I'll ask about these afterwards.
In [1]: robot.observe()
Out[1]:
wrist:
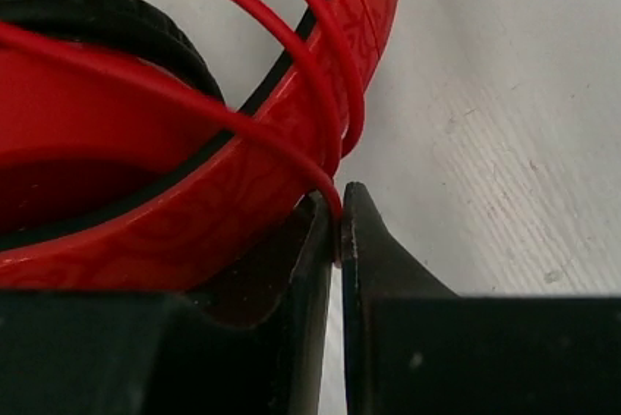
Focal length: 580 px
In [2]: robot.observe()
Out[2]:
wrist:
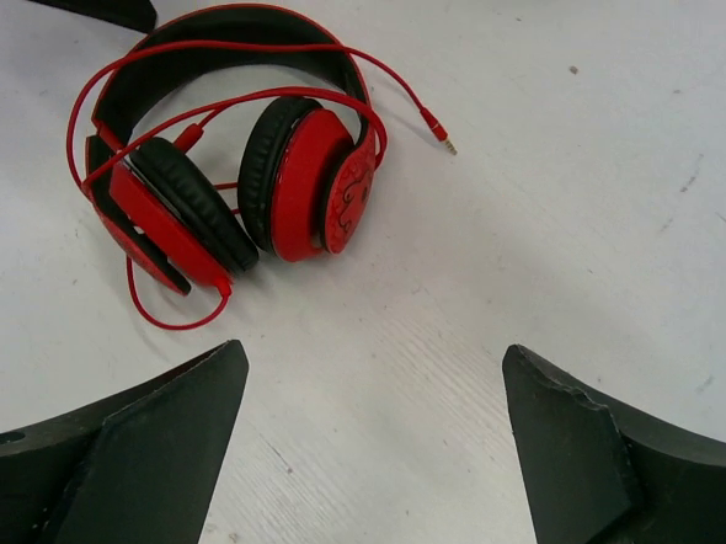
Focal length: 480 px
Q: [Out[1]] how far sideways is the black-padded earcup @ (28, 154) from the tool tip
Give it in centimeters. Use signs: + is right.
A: -4.9
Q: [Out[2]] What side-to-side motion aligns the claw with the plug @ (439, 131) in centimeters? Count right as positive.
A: 3.5
